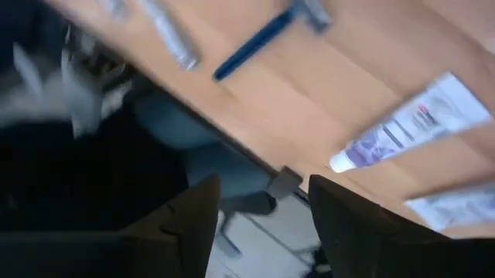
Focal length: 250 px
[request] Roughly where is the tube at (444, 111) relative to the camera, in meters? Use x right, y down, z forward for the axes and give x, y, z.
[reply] (0.125, -0.018, 0.156)
